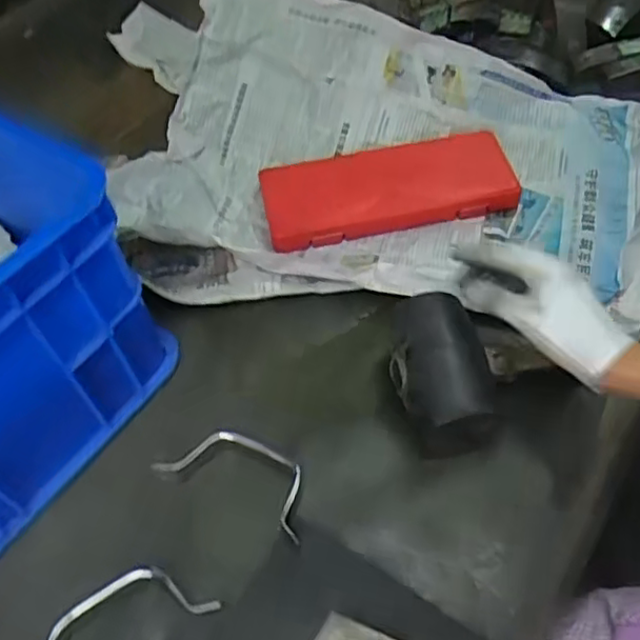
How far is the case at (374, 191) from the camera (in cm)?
68.6
